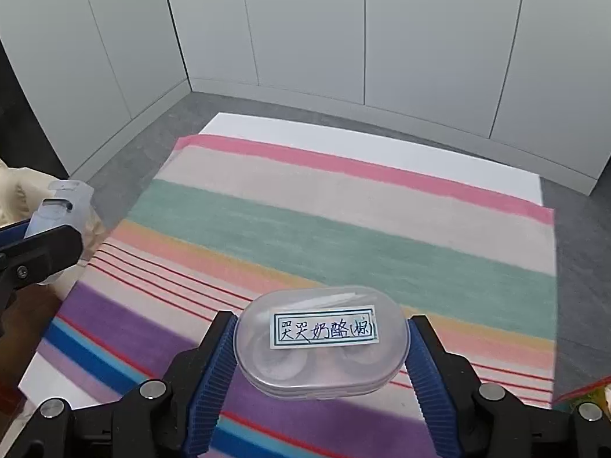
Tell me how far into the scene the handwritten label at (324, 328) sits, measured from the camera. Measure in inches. The camera is 4.3 inches from the handwritten label at (324, 328).
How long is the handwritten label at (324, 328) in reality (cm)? My estimate is 3.4 centimetres.
